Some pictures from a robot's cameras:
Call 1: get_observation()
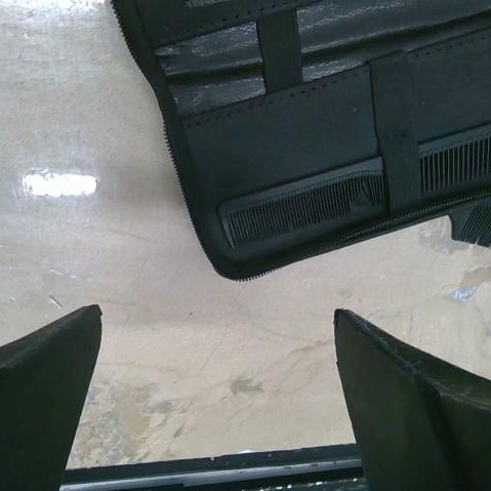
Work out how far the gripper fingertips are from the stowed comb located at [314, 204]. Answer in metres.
roughly 0.092 m

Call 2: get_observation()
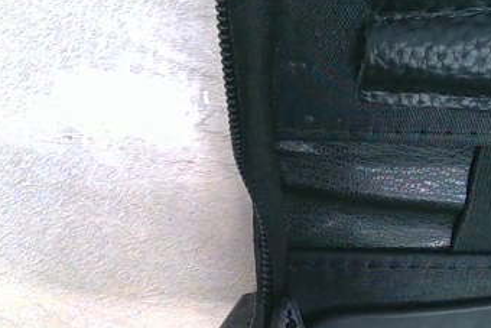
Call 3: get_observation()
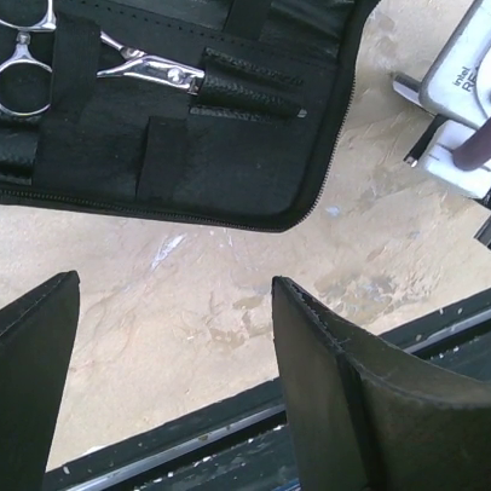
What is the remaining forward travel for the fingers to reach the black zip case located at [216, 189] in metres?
roughly 0.082 m

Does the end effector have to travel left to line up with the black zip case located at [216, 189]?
no

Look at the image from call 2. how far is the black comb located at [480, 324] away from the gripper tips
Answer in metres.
roughly 0.056 m

